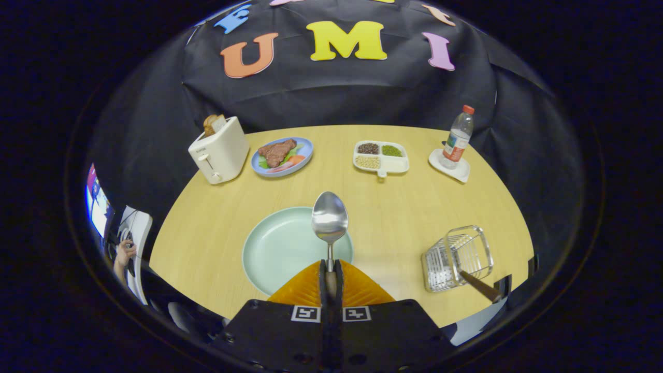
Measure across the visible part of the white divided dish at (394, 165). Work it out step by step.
Real size ≈ 16.5 cm
Opposite edges: (352, 157), (409, 162)
Size in the image = √((409 − 352)² + (162 − 157)²) = 57 px
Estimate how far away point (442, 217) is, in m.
0.315
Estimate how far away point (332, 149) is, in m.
0.537
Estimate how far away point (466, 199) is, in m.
0.337
